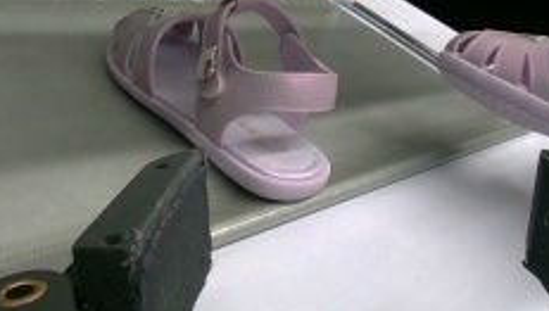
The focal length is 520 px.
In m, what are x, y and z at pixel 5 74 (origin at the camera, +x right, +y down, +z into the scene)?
(-0.141, -0.043, 0.286)

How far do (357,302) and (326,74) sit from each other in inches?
4.05

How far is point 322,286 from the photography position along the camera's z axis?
0.742ft

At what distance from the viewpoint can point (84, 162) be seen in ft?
0.811

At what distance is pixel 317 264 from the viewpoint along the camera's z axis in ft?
0.775

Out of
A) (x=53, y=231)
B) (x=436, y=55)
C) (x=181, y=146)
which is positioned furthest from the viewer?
(x=436, y=55)

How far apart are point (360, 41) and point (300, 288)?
31.4 centimetres

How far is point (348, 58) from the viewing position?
43.9cm

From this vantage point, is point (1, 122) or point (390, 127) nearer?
point (1, 122)

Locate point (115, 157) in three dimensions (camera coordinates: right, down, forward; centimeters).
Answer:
(-7.5, 0.1, 25.5)

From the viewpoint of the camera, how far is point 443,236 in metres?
0.277

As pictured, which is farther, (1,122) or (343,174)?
(343,174)

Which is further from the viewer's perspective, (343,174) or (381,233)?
(343,174)

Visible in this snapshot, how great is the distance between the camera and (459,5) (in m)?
1.306

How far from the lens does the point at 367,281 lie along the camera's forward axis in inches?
9.27

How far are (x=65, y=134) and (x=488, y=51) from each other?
0.225 meters

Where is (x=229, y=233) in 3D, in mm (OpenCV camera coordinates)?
(-19, 34, 231)

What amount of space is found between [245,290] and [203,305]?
0.019 meters

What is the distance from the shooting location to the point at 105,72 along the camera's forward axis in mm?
315

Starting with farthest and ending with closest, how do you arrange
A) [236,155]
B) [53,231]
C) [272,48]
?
[272,48] → [236,155] → [53,231]

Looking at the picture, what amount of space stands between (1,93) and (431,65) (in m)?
0.365

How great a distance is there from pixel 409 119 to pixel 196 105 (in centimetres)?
18.2

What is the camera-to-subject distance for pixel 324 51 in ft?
1.433
